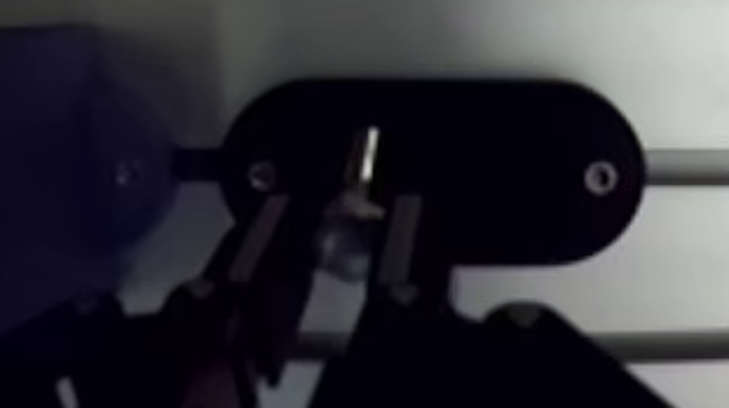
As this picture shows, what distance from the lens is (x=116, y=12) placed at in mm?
226

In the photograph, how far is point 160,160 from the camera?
8.87 inches

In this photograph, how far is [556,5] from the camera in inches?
8.31

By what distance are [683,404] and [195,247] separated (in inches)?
5.53

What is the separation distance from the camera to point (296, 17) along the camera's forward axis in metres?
0.22

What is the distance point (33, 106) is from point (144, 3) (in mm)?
46

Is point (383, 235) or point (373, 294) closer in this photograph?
point (373, 294)

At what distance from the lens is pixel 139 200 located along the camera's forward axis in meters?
0.23

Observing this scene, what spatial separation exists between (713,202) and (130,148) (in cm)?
15.0

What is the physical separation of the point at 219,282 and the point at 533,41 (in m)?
0.11

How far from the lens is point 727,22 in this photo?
0.21 m

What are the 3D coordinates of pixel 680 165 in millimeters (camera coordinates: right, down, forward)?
(81, -10, 222)

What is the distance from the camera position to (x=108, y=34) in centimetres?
22.8

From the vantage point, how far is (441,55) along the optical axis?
0.714 ft

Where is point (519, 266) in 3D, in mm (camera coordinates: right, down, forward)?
(37, 15, 216)

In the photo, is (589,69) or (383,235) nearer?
(383,235)

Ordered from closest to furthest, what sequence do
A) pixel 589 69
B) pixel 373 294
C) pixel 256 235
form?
pixel 373 294
pixel 256 235
pixel 589 69

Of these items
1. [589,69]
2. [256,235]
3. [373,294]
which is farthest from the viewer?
[589,69]

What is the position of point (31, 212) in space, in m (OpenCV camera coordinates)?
(-0.076, 0.003, 0.194)

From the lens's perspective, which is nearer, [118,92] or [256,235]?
[256,235]

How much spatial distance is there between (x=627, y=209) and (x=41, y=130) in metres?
0.14

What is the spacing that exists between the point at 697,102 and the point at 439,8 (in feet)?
0.23

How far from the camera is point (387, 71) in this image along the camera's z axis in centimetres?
22.1
